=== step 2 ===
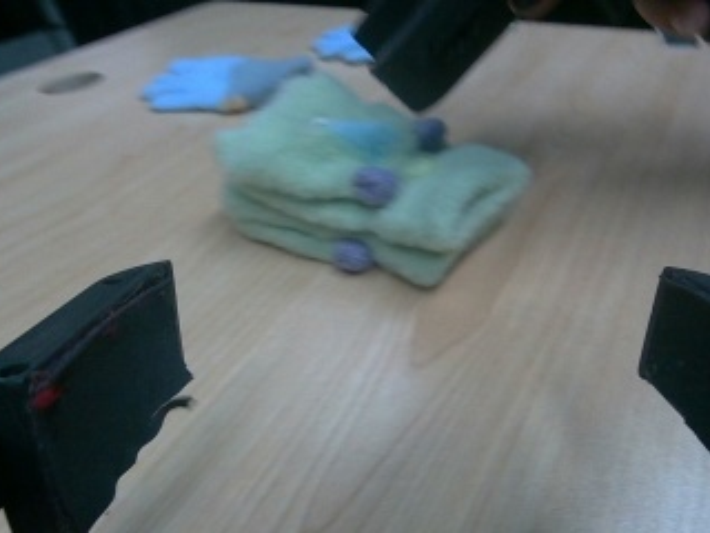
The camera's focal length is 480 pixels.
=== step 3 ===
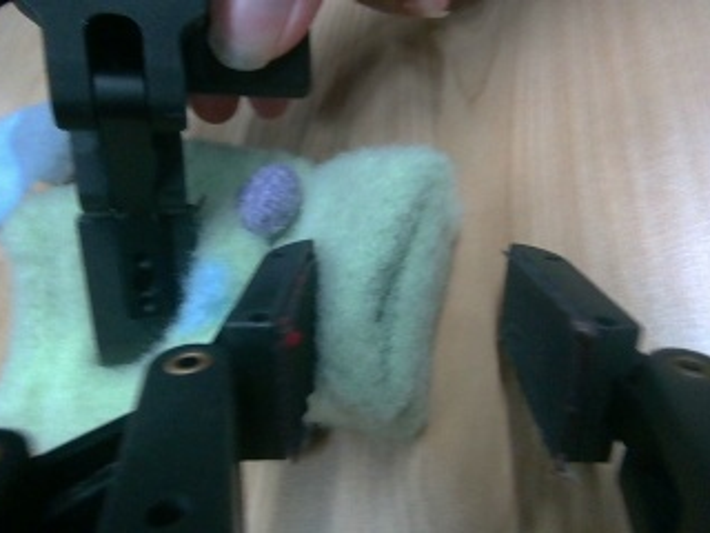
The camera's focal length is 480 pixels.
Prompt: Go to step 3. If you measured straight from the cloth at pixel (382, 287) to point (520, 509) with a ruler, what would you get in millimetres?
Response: 52 millimetres

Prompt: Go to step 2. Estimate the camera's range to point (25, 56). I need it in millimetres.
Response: 1486 millimetres

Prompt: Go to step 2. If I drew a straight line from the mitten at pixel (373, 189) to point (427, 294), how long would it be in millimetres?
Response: 44 millimetres

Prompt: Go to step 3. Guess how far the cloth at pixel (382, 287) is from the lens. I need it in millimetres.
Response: 91 millimetres

